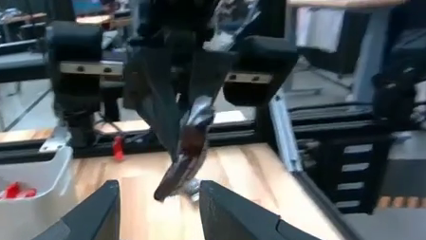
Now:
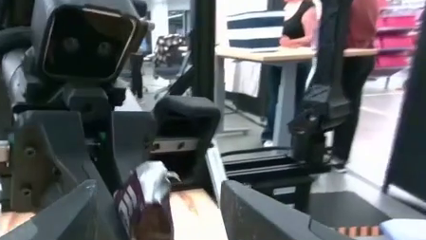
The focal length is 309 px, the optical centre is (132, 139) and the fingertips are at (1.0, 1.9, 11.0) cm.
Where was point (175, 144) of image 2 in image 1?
[250, 77]
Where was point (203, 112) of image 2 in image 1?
[279, 54]
